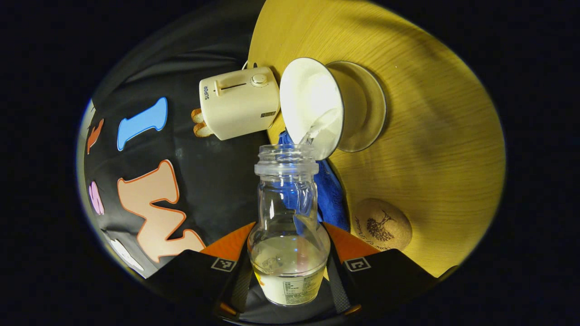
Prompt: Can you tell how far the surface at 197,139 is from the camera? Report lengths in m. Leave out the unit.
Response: 0.380

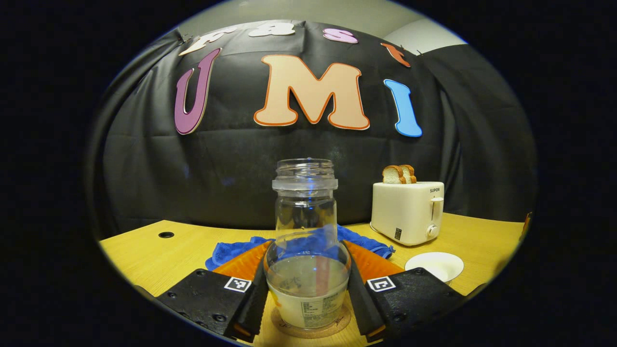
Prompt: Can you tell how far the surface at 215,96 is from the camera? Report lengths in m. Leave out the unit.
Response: 0.371

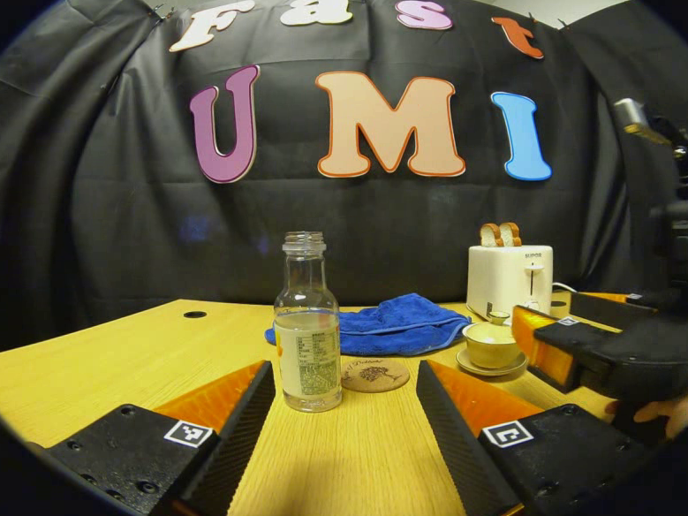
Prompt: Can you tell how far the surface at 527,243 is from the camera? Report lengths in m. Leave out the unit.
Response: 0.622

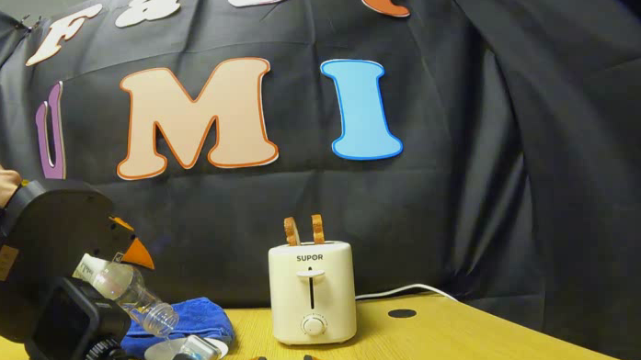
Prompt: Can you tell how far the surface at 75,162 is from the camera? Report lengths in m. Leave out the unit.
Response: 0.556

